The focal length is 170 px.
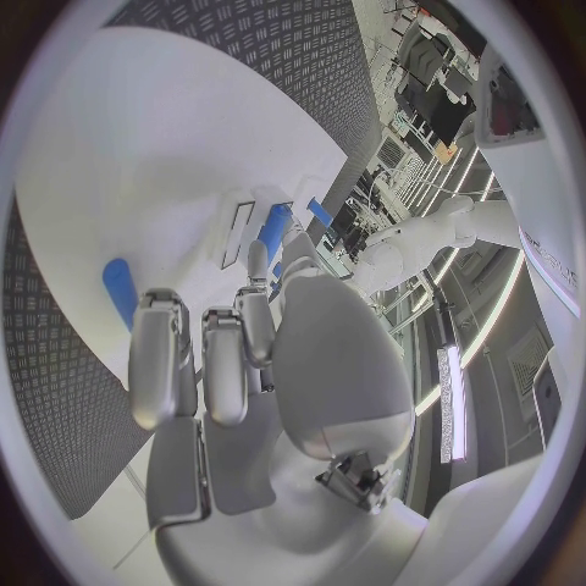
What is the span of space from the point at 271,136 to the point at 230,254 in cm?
8.5

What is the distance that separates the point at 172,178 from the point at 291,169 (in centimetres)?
12.0

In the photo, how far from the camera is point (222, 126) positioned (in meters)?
0.067

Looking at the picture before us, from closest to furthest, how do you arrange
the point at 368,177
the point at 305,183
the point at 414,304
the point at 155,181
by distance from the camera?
the point at 155,181 < the point at 305,183 < the point at 368,177 < the point at 414,304

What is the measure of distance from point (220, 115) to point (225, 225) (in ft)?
0.209

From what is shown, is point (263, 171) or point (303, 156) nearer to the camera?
point (263, 171)

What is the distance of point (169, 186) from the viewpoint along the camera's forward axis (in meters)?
0.064

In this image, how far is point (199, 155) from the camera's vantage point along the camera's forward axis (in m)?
0.068

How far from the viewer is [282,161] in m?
0.132

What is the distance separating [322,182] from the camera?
25.0cm

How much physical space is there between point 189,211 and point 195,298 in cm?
8.4

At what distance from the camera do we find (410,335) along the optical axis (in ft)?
6.356

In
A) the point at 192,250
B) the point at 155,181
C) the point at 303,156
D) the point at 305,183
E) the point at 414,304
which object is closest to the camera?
the point at 155,181

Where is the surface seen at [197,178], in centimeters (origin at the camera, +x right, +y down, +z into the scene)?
(-5.1, -5.1, 7.6)

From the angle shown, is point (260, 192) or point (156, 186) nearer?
point (156, 186)

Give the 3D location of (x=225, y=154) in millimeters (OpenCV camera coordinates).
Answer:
(-37, -66, 81)

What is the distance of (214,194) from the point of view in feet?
0.310

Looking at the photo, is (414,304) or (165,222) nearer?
(165,222)

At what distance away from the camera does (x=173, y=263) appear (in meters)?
0.098

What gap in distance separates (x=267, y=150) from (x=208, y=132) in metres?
0.056

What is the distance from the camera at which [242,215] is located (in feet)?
0.379

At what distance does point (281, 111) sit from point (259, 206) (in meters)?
0.062

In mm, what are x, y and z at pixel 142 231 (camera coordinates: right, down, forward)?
(-75, -25, 64)
